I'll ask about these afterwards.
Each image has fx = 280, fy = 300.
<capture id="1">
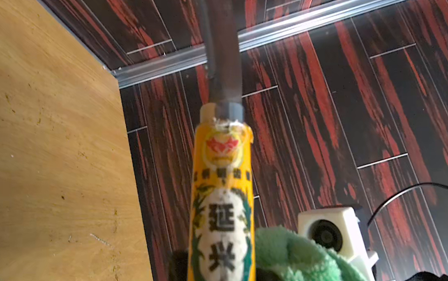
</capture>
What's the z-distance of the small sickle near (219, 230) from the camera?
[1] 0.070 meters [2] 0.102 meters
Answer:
1
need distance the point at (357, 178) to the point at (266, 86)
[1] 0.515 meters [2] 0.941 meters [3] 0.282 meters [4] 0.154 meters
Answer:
3
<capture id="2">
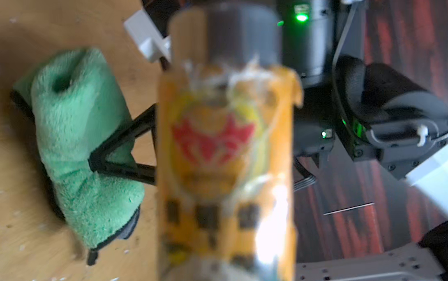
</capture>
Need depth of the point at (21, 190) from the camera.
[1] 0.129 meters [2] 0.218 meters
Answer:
2
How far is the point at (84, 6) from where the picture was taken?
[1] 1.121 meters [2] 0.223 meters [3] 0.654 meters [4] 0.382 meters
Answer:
4
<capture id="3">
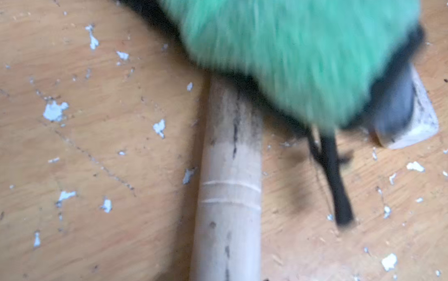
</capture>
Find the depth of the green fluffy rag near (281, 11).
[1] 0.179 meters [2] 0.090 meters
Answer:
2
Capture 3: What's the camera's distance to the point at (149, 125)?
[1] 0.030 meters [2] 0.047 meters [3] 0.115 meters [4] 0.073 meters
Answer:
3
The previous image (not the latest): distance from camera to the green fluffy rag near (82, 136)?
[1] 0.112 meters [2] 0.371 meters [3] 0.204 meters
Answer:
3
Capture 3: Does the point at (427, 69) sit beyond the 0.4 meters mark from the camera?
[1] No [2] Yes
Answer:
1
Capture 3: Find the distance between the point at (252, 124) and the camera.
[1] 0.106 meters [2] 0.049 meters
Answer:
1
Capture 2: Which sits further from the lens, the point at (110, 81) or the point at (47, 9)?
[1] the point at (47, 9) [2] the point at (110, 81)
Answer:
1
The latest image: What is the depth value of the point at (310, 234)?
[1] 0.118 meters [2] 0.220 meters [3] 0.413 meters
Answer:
1
